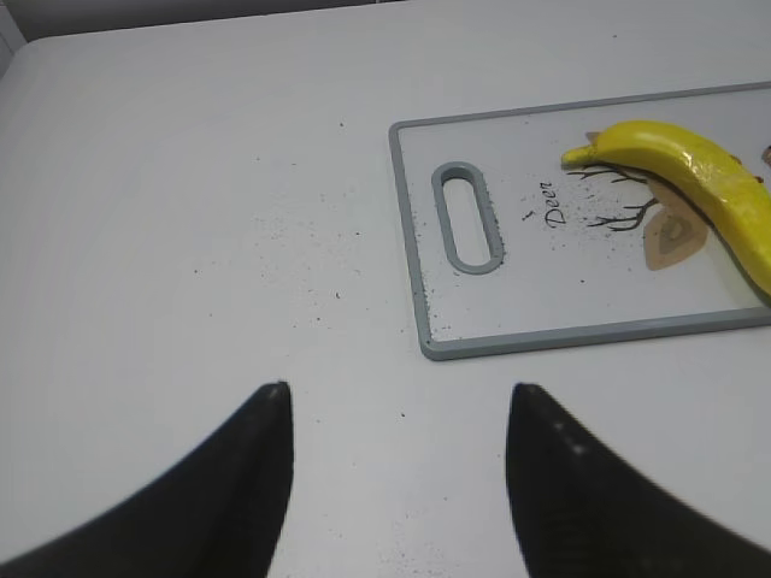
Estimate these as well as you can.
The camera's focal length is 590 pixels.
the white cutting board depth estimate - 0.394 m
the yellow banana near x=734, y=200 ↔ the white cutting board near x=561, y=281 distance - 0.123 m
